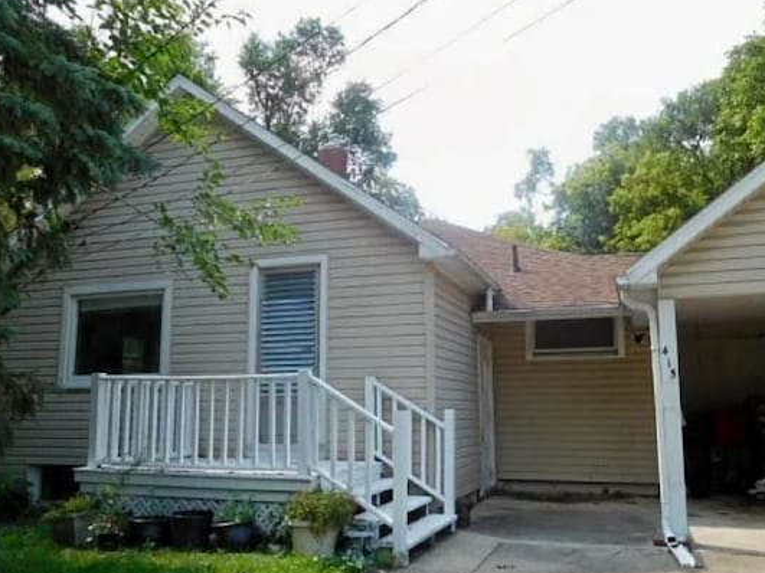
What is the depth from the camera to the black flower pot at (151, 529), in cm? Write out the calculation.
Edge pixels: (129, 530), (170, 530)
Actual span across the line of sight ≈ 38.3 cm
Apparent span = 170 - 129 = 41 px
Focal length ≈ 700 px
Distance from the camera = focal length · actual span / apparent span = 700 · 38.3 / 41 = 653.9 cm
